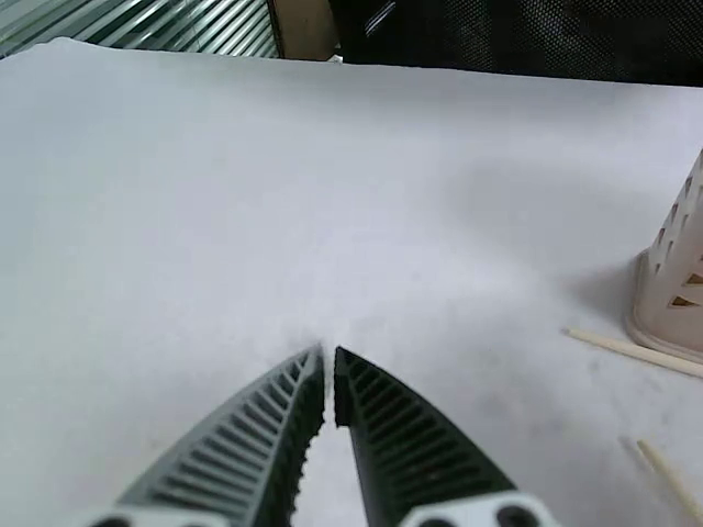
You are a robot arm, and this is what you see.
The distance between the lens and the point at (444, 260) is 0.281 m.
The camera depth at the point at (314, 389) is 0.125 m.
Depth comparison of the point at (589, 226) and the point at (258, 434): the farther is the point at (589, 226).
From the lens, the point at (433, 279) is about 0.272 m away.
Of the point at (151, 222) and the point at (543, 379), the one in front from the camera's view is the point at (543, 379).
The estimated distance from the point at (543, 379) to the point at (444, 260) is 0.083 m.
Measured in 3D, the distance from the point at (258, 434) to the point at (589, 226) is 0.252 m.
